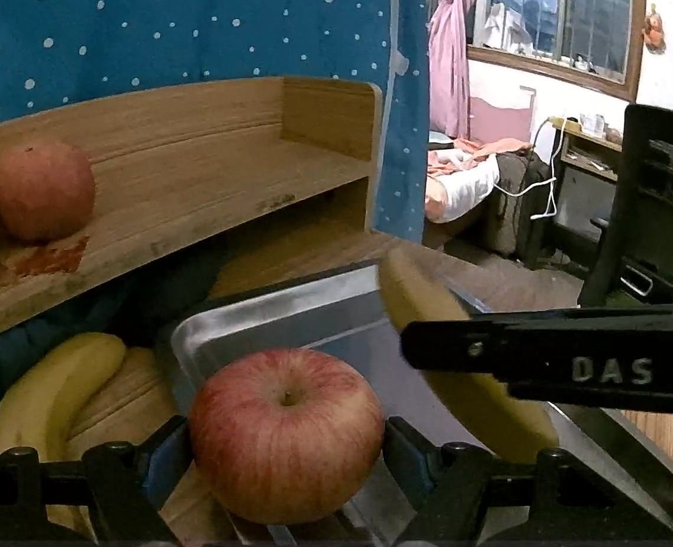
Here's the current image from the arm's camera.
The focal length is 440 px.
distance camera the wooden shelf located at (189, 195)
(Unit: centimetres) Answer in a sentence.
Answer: I'd estimate 28.5 centimeters.
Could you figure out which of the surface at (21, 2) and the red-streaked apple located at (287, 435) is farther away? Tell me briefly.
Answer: The surface at (21, 2).
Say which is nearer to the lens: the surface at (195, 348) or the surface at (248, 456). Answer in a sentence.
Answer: The surface at (248, 456) sits closer.
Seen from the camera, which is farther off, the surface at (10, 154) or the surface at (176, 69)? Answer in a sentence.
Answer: The farther one is the surface at (176, 69).
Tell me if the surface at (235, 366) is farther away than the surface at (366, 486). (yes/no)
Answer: no
